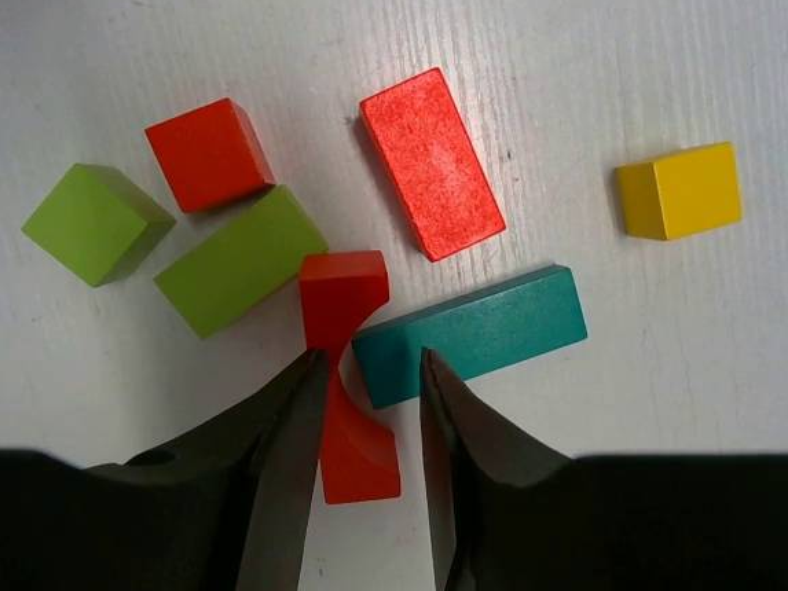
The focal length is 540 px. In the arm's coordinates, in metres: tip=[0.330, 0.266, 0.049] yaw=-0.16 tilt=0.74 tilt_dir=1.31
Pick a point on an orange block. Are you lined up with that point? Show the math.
Orange block: at (344, 286)
Spot straight below the gripper: (368, 342)
Offset right in the picture ≈ -0.008 m
Offset up in the picture ≈ 0.022 m
Picture right, in the arm's axes = (cos(yaw), sin(yaw)) = (cos(-0.16), sin(-0.16)) = (0.987, -0.159)
Picture up, in the arm's axes = (-sin(yaw), cos(yaw)) = (0.159, 0.987)
Move = offset right × picture right + offset up × picture up = -0.008 × (0.987, -0.159) + 0.022 × (0.159, 0.987) = (-0.004, 0.023) m
Target = tip + move = (0.330, 0.266) + (-0.004, 0.023) = (0.326, 0.289) m
Length of the move = √((-0.004)² + 0.023²) = 0.023 m
Lined up (within 0.02 m)? 0.023 ≥ 0.02, so no
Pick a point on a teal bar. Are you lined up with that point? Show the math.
Teal bar: at (515, 320)
Spot straight below the gripper: (368, 342)
Offset right in the picture ≈ 0.049 m
Offset up in the picture ≈ 0.007 m
Picture right, in the arm's axes = (cos(yaw), sin(yaw)) = (cos(-0.16), sin(-0.16)) = (0.987, -0.159)
Picture up, in the arm's axes = (-sin(yaw), cos(yaw)) = (0.159, 0.987)
Move = offset right × picture right + offset up × picture up = 0.049 × (0.987, -0.159) + 0.007 × (0.159, 0.987) = (0.049, -0.001) m
Target = tip + move = (0.330, 0.266) + (0.049, -0.001) = (0.379, 0.265) m
Length of the move = √(0.049² + (-0.001)²) = 0.049 m
Lined up (within 0.02 m)? 0.049 ≥ 0.02, so no
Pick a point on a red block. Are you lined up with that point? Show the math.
Red block: at (414, 123)
Spot straight below the gripper: (368, 342)
Offset right in the picture ≈ 0.013 m
Offset up in the picture ≈ 0.066 m
Picture right, in the arm's axes = (cos(yaw), sin(yaw)) = (cos(-0.16), sin(-0.16)) = (0.987, -0.159)
Picture up, in the arm's axes = (-sin(yaw), cos(yaw)) = (0.159, 0.987)
Move = offset right × picture right + offset up × picture up = 0.013 × (0.987, -0.159) + 0.066 × (0.159, 0.987) = (0.023, 0.063) m
Target = tip + move = (0.330, 0.266) + (0.023, 0.063) = (0.353, 0.329) m
Length of the move = √(0.023² + 0.063²) = 0.067 m
Lined up (within 0.02 m)? 0.067 ≥ 0.02, so no
